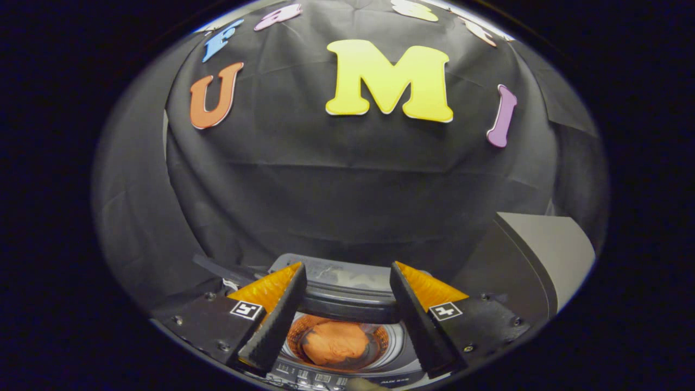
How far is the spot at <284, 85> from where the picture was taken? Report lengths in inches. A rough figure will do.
Approx. 16 in.
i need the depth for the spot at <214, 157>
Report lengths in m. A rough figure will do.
Approx. 0.52 m.
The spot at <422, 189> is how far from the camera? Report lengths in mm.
Approx. 537 mm.
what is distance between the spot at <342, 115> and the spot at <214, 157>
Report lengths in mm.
Approx. 534 mm.
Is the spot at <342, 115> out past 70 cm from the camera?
No.
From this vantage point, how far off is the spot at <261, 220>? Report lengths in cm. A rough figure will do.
Approx. 64 cm.
